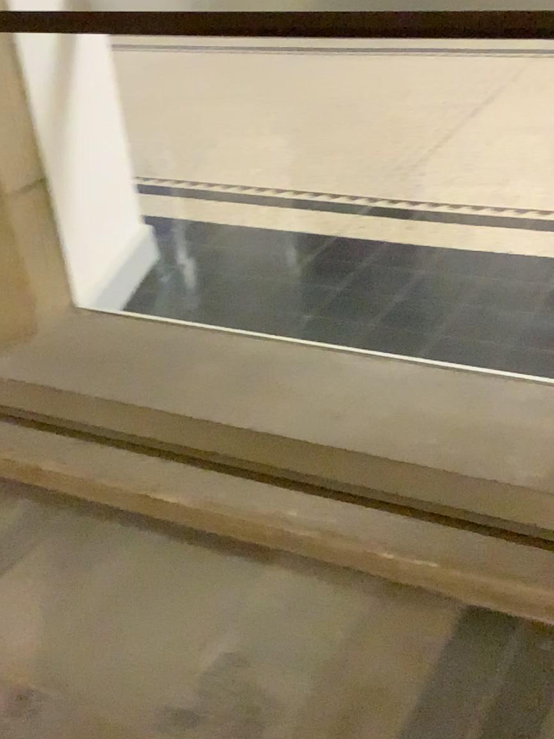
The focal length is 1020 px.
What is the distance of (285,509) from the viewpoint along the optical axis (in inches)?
83.2

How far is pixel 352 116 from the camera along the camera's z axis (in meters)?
4.64

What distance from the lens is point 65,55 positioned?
2.73 metres

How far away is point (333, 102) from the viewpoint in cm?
481

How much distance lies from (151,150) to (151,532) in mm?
2801

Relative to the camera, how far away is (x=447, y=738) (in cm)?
163

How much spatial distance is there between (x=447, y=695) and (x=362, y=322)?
4.56 feet

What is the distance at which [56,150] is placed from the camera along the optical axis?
273 cm

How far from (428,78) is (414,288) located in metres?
2.16

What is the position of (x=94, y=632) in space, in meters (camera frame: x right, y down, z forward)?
(-0.35, 0.51, 1.94)

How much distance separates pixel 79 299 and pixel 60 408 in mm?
459

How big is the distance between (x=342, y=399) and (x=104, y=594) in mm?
711

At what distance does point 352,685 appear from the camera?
1753 millimetres

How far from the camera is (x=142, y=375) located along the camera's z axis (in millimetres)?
2581

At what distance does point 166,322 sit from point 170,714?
1.29 meters

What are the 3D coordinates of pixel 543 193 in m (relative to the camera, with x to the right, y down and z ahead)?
(0.96, -0.63, 3.70)

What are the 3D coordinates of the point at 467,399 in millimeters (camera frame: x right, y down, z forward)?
(428, 67, 2288)

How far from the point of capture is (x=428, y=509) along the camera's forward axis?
2.17 meters
